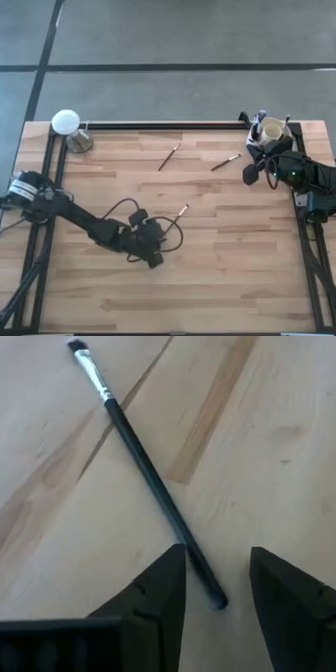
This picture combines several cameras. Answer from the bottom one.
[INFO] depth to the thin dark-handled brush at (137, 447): 13.0 centimeters
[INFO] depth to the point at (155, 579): 7.8 centimeters
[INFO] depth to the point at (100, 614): 6.2 centimeters
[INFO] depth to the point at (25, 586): 11.3 centimeters
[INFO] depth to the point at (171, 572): 8.2 centimeters
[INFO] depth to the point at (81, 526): 12.1 centimeters
